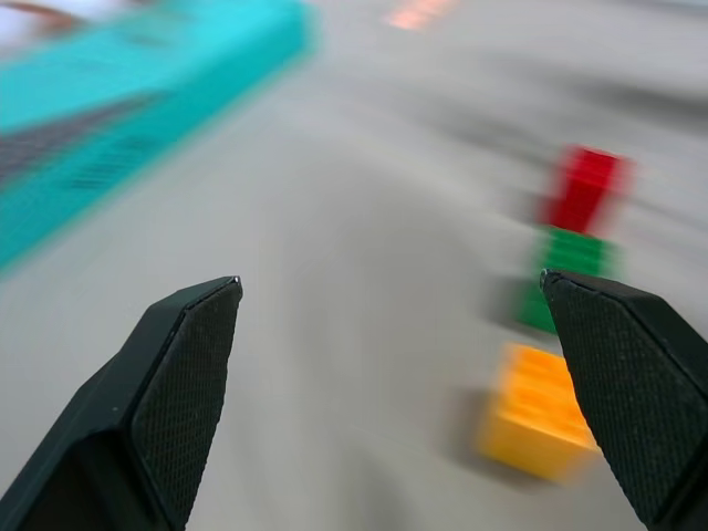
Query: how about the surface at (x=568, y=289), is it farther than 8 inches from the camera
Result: nope
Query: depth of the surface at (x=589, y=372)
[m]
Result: about 0.082 meters
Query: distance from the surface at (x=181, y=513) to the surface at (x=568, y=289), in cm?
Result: about 8.3 centimeters
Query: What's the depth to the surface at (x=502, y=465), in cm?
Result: about 15.7 centimeters
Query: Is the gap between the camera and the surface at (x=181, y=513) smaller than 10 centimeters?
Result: yep
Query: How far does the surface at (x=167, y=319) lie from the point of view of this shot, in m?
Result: about 0.073 meters
